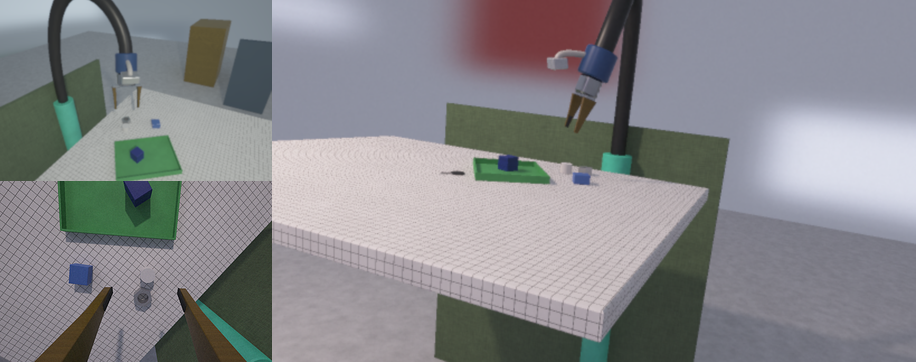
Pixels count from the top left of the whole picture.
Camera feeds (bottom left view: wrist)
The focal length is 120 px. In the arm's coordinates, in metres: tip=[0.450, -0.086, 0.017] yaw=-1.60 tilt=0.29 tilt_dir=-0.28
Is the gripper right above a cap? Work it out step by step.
Cap: pixel (147, 274)
Where the gripper would land: (142, 275)
Offset right in the image ~ 0.010 m
Offset up in the image ~ 0.000 m
Image right, in the arm's axes = (cos(yaw), sin(yaw)) = (cos(-1.60), sin(-1.60)) = (-0.029, -1.000)
Image up, in the arm's axes = (-sin(yaw), cos(yaw)) = (1.000, -0.029)
Move = offset right * image right + offset up * image up = 0.010 * (-0.029, -1.000) + 0.000 * (1.000, -0.029) = (0.000, -0.010) m
Goal = tip + move = (0.450, -0.086) + (0.000, -0.010) = (0.450, -0.096) m
Length of the move = sqrt(0.000**2 + (-0.010)**2) = 0.010 m
Lined up (within 0.02 m)? 0.010 < 0.02, so yes
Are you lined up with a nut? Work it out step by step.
Nut: pixel (144, 301)
Where the gripper would land: (142, 275)
Offset right in the image ~ 0.005 m
Offset up in the image ~ -0.057 m
Image right, in the arm's axes = (cos(yaw), sin(yaw)) = (cos(-1.60), sin(-1.60)) = (-0.029, -1.000)
Image up, in the arm's axes = (-sin(yaw), cos(yaw)) = (1.000, -0.029)
Move = offset right * image right + offset up * image up = 0.005 * (-0.029, -1.000) + (-0.057) * (1.000, -0.029) = (-0.057, -0.003) m
Goal = tip + move = (0.450, -0.086) + (-0.057, -0.003) = (0.393, -0.089) m
Length of the move = sqrt((-0.057)**2 + (-0.003)**2) = 0.057 m
Lined up (within 0.02 m)? 0.057 >= 0.02, so no
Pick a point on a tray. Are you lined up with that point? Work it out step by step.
Tray: pixel (108, 199)
Where the gripper would land: (142, 275)
Offset right in the image ~ -0.059 m
Offset up in the image ~ 0.127 m
Image right, in the arm's axes = (cos(yaw), sin(yaw)) = (cos(-1.60), sin(-1.60)) = (-0.029, -1.000)
Image up, in the arm's axes = (-sin(yaw), cos(yaw)) = (1.000, -0.029)
Move = offset right * image right + offset up * image up = -0.059 * (-0.029, -1.000) + 0.127 * (1.000, -0.029) = (0.129, 0.055) m
Goal = tip + move = (0.450, -0.086) + (0.129, 0.055) = (0.579, -0.031) m
Length of the move = sqrt(0.129**2 + 0.055**2) = 0.140 m
Lined up (within 0.02 m)? 0.140 >= 0.02, so no
